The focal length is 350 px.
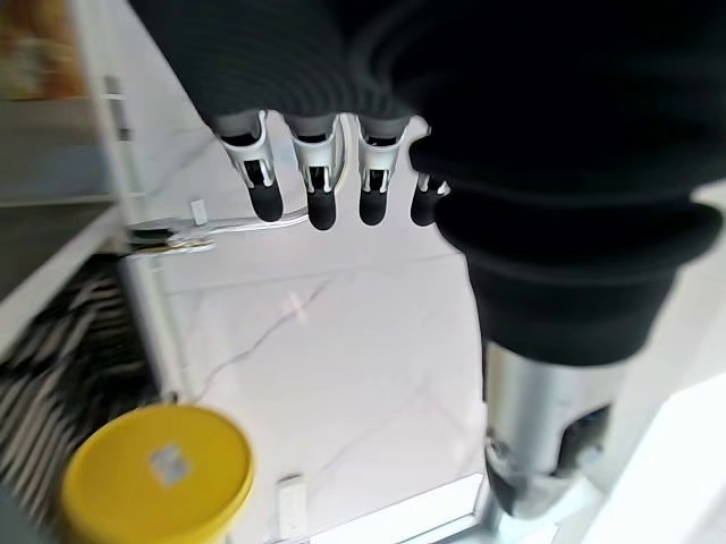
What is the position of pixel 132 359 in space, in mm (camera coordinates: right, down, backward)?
(-318, 90, -487)

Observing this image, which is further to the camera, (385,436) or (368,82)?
(385,436)

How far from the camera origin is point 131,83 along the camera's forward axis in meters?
0.495

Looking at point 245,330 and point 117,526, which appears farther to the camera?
point 245,330

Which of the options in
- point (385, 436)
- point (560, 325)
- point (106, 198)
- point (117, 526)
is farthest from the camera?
point (385, 436)

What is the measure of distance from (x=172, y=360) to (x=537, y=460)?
2.408 feet

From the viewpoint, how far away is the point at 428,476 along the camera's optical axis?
119.4 cm

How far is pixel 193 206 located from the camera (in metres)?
0.587

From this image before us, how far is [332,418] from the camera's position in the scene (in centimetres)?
91.2

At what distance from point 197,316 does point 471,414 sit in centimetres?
86.5

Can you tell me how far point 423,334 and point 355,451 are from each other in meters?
0.393

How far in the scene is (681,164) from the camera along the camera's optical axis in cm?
4.4

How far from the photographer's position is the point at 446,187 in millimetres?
144

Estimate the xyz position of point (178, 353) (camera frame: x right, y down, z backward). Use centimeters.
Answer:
(-36.0, 11.4, -68.6)

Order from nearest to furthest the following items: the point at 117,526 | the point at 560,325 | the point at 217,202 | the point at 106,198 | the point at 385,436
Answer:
the point at 560,325
the point at 117,526
the point at 106,198
the point at 217,202
the point at 385,436

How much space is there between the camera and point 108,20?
460mm

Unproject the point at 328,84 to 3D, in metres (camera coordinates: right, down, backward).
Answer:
(-0.007, -0.041, -0.070)

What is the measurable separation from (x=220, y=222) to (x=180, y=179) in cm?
8.5

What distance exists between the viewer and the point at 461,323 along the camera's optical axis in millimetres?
935

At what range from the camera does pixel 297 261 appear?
0.695m

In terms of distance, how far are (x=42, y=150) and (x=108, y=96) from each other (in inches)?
5.30

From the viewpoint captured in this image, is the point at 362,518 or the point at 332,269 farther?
the point at 362,518

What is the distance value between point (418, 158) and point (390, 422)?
1.016m
